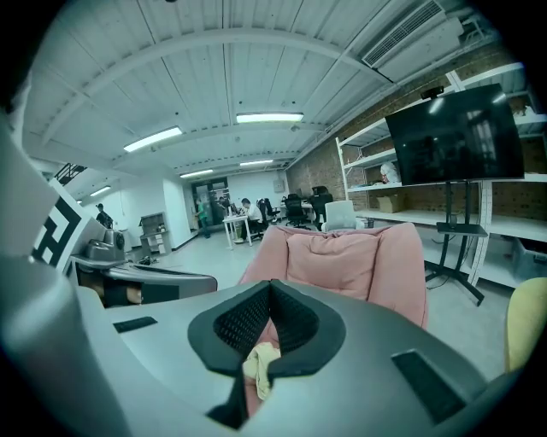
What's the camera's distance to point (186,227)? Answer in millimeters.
around 4465mm
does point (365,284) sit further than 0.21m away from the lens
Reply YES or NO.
YES
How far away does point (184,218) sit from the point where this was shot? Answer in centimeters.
around 438.0cm
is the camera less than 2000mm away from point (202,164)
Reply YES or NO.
NO
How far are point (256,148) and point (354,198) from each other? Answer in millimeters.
around 3390mm
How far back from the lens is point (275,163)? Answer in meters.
around 4.944m
